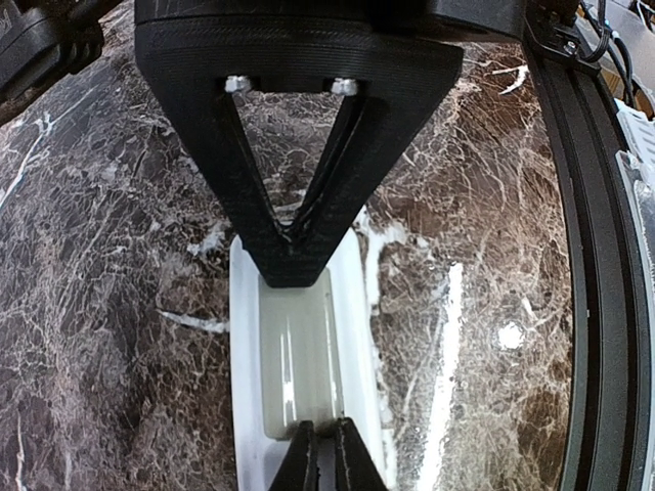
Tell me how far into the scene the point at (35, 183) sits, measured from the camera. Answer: 6.6 inches
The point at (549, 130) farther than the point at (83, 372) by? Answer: 2.2 inches
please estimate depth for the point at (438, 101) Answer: 2.5 inches
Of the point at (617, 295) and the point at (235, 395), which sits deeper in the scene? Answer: The point at (617, 295)
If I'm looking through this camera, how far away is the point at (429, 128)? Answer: 6.9 inches
